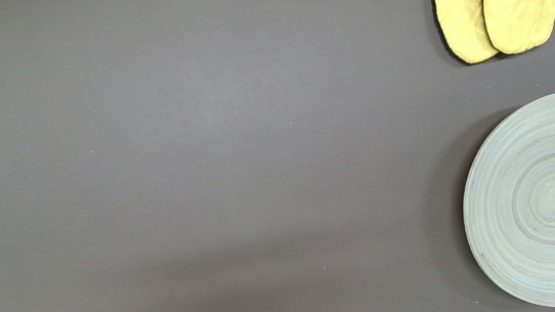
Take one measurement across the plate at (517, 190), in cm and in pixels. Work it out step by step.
Actual size ≈ 26.4 cm
Edges: (517, 110), (517, 297)
Apparent size = 297 - 110 = 187 px
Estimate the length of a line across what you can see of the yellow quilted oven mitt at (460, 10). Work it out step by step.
Actual size ≈ 6.0 cm
Edges: (436, 14), (483, 7)
Apparent size = sqrt((483 - 436)^2 + (14 - 7)^2) = 48 px
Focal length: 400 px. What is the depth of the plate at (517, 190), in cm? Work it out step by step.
Distance from the camera = focal length * actual size / apparent size = 400 * 26.4 / 187 = 56.5 cm
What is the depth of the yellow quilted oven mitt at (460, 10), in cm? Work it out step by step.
Distance from the camera = focal length * actual size / apparent size = 400 * 6.0 / 48 = 50.0 cm
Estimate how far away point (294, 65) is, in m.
0.538
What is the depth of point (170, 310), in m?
0.578
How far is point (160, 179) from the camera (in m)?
0.554
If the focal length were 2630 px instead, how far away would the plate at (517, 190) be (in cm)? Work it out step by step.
Distance from the camera = focal length * actual size / apparent size = 2630 * 26.4 / 187 = 371.3 cm
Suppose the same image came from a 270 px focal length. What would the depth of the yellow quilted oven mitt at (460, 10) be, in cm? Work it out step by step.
Distance from the camera = focal length * actual size / apparent size = 270 * 6.0 / 48 = 33.8 cm
